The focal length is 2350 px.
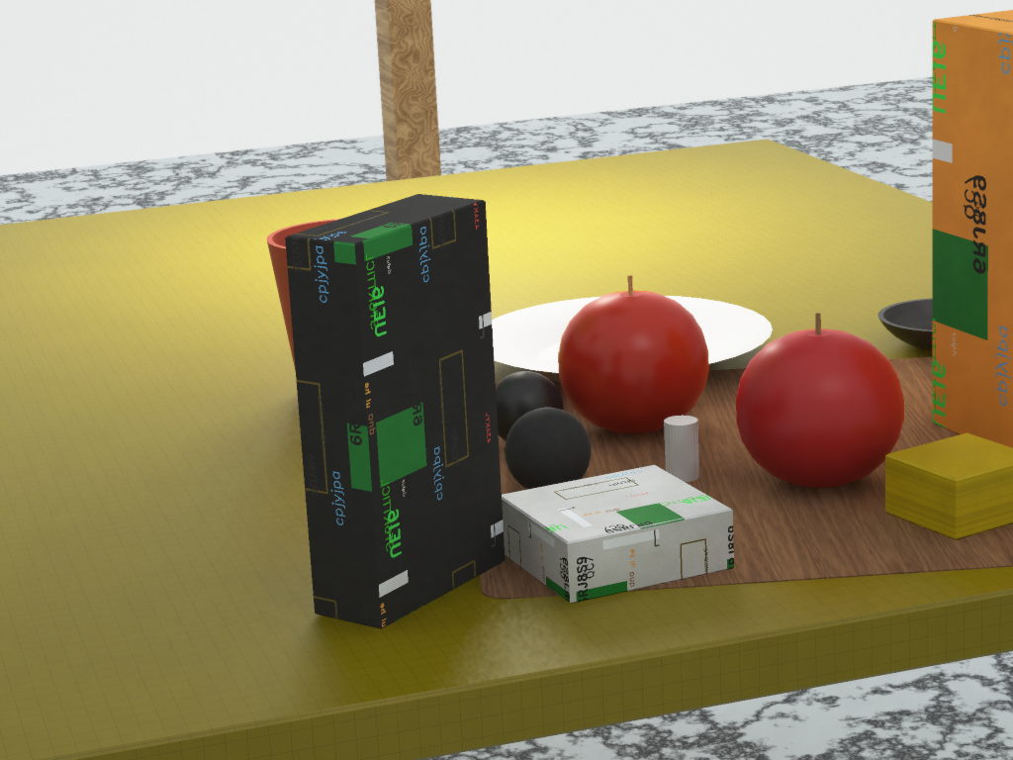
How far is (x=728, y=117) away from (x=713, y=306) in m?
4.423

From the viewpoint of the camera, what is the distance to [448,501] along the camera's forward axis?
3.379ft

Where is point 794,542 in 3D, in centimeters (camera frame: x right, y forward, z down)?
(13.2, 107.7, 7.5)

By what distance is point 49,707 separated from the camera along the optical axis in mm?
942

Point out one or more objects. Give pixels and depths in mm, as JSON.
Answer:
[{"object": "cap", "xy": [682, 447], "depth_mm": 1162}, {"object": "block", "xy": [952, 485], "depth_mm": 1063}]

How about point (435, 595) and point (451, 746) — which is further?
point (435, 595)

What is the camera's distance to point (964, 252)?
1186 mm

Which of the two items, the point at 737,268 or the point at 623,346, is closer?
the point at 623,346

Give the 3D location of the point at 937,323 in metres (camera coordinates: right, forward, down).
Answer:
(0.224, 1.219, -0.030)

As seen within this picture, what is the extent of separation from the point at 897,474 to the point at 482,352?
20.9 centimetres

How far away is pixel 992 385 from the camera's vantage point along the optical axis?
1.182m

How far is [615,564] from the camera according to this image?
102.3cm

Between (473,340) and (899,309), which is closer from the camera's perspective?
(473,340)

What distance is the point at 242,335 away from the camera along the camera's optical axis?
1.488 meters

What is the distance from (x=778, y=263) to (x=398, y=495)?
2.155ft

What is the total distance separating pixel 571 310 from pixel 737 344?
0.130 m

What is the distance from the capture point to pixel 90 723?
0.925 m

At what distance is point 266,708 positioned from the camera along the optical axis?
3.053 feet
